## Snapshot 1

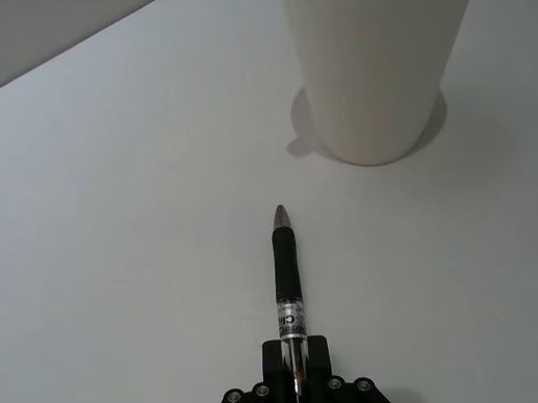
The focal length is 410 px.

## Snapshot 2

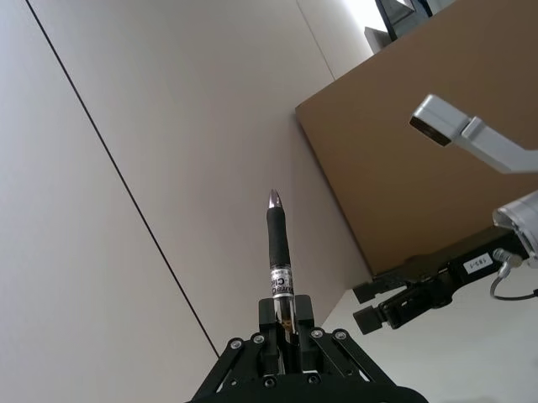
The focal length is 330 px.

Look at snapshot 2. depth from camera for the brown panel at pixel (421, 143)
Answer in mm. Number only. 801
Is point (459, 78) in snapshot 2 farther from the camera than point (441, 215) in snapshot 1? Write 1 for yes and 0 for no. 1
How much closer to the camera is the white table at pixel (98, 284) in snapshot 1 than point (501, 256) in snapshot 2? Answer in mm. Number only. 70
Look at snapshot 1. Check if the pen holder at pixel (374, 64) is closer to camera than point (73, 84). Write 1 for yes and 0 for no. 1
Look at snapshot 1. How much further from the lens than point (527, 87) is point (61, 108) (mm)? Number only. 49
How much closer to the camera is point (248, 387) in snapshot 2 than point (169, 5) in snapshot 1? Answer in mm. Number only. 256
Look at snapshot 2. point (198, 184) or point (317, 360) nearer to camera point (317, 360)
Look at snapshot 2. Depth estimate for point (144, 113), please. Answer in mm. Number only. 584
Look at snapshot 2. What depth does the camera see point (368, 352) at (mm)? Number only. 596
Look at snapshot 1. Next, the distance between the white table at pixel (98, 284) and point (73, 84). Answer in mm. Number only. 186
